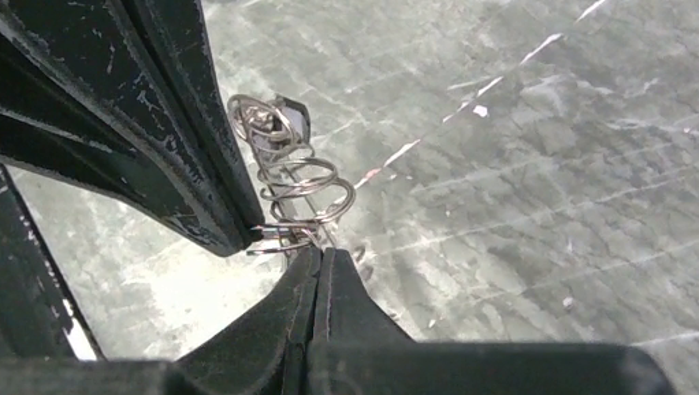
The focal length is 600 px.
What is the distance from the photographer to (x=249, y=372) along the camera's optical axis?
7.2cm

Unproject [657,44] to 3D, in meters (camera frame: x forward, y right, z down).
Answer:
(0.319, 0.167, -0.083)

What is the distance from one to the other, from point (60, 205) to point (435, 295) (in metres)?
0.236

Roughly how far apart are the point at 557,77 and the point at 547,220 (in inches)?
3.18

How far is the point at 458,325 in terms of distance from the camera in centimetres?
30.5

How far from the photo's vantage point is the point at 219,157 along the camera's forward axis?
0.410 ft

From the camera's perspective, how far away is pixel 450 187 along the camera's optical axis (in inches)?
12.70

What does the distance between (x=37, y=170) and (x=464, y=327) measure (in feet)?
0.747

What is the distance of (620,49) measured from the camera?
1.056ft

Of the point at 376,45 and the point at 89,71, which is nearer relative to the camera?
the point at 89,71

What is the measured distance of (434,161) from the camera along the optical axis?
328 millimetres

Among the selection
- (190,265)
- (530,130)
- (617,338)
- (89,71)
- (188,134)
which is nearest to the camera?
(89,71)

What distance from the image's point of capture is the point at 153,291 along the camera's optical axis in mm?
343

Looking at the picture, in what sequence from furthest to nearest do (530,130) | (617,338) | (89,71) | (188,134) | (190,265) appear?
(190,265) > (530,130) > (617,338) > (188,134) > (89,71)

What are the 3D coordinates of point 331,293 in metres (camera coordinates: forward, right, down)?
(0.108, -0.003, 0.017)

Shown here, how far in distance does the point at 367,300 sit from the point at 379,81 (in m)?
0.255

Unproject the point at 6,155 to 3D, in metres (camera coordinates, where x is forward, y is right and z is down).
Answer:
(0.127, -0.074, -0.009)

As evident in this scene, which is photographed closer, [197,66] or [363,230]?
[197,66]

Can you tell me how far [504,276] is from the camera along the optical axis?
306mm

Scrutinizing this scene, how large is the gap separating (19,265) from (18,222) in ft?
0.092

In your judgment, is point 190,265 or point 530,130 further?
point 190,265

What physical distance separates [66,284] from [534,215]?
0.900ft

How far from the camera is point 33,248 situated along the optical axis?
36.3cm
